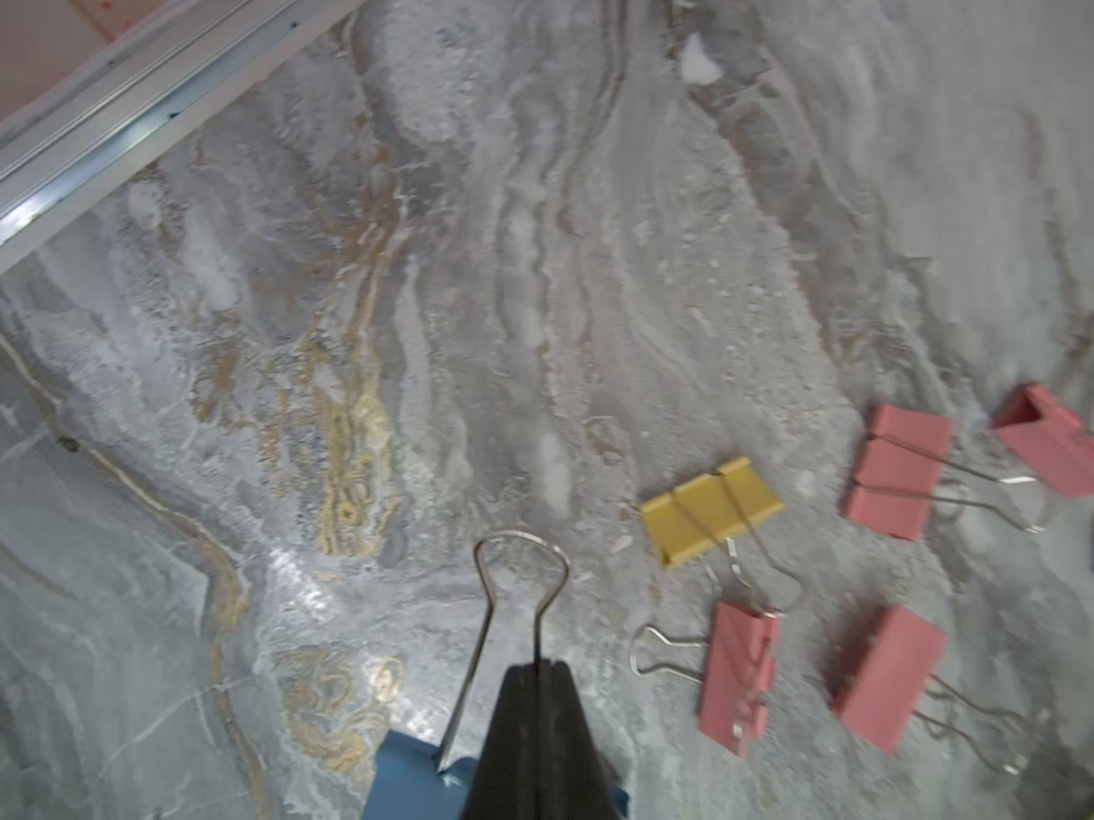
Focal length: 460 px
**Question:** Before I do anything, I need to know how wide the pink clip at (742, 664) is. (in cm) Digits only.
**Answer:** 2.6

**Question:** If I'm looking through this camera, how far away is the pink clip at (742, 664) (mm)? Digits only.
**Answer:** 179

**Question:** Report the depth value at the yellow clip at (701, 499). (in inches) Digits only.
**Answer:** 7.3

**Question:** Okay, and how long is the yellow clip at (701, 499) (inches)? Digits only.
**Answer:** 2.0

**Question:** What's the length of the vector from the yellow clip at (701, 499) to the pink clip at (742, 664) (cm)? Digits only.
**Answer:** 6.1

